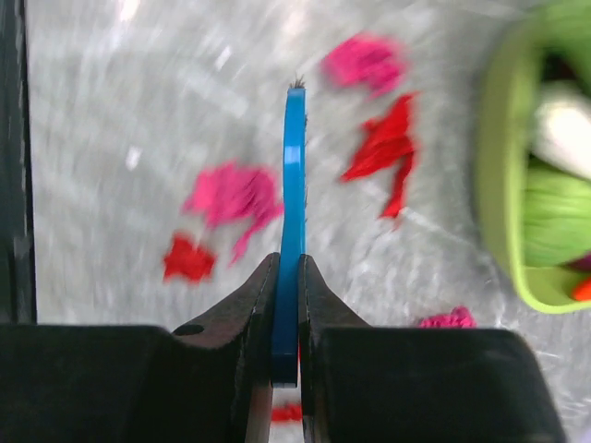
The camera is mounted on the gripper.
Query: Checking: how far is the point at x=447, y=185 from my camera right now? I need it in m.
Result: 0.356 metres
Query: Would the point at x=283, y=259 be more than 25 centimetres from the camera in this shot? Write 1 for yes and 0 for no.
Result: 0
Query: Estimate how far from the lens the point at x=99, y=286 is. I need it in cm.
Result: 31.7 centimetres
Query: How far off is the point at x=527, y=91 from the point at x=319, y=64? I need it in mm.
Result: 156 millimetres
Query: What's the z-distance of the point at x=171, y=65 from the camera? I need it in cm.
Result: 27.5 centimetres
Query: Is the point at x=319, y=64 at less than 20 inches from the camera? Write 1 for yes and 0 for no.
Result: 1
